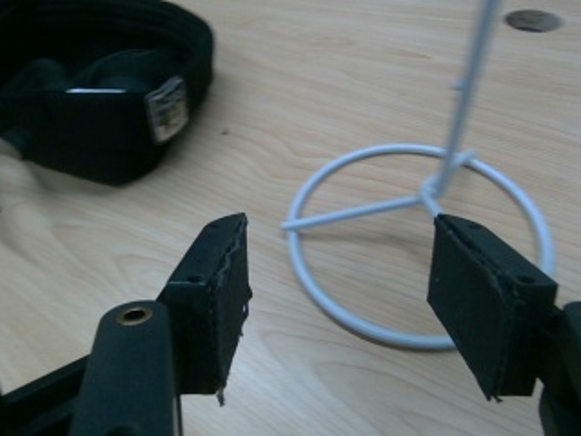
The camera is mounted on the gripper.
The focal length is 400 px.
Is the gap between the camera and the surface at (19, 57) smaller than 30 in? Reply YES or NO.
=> YES
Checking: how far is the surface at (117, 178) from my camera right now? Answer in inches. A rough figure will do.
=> 10 in
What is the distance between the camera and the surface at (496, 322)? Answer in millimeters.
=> 72 mm
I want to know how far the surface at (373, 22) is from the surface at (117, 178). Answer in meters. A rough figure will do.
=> 0.29 m
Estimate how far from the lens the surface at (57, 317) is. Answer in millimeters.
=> 202 mm
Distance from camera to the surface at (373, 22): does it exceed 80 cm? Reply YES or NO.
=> NO
